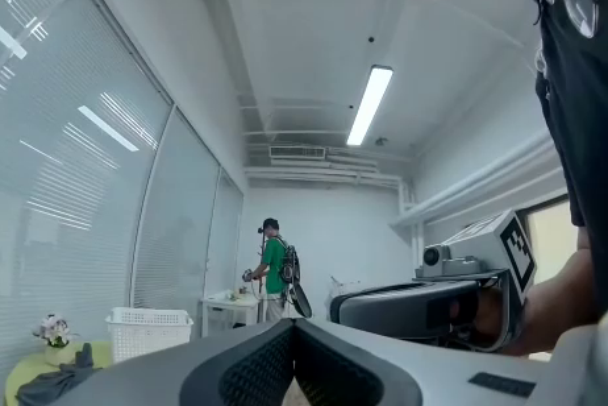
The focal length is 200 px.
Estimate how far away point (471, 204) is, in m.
2.14
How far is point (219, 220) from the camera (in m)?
2.45
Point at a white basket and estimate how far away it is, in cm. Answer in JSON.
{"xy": [138, 331], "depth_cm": 61.9}
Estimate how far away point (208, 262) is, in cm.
216.6
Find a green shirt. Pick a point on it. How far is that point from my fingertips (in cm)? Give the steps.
Where the fingertips would meet: at (305, 311), depth ≈ 11.0 cm
Green shirt: at (273, 253), depth ≈ 233.5 cm
Ahead = object depth − fingertip depth = 233.5 − 11.0 = 222.5 cm
Right of the fingertips ≈ -23.6 cm
Down from the fingertips ≈ 34.8 cm
Straight-line distance = √(ahead² + right² + down²) = √(222.5² + (-23.6)² + 34.8²) = 226.4 cm
